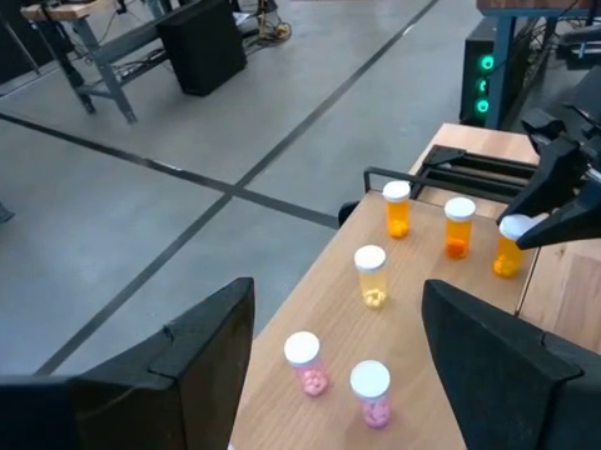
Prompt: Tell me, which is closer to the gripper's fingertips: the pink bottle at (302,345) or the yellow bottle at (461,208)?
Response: the pink bottle

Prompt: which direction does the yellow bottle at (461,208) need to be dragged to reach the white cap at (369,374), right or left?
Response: left

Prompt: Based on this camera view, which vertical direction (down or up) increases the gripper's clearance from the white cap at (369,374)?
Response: up

